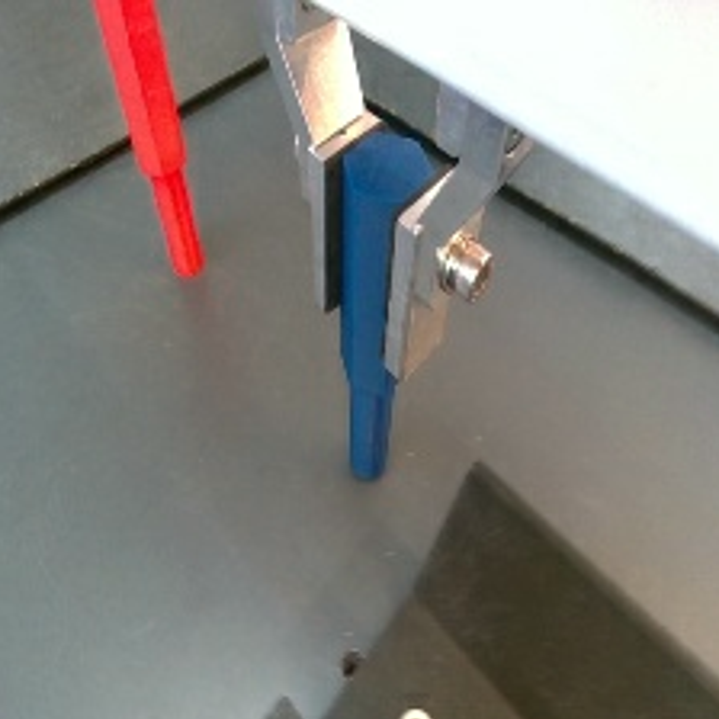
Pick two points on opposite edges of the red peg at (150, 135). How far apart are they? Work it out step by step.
True size ~ 2.0 cm
Edges: (132, 140), (179, 128)
Apparent size = sqrt((179 - 132)**2 + (140 - 128)**2) = 49 px
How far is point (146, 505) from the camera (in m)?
0.19
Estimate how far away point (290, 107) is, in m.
0.13
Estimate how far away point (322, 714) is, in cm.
15.7
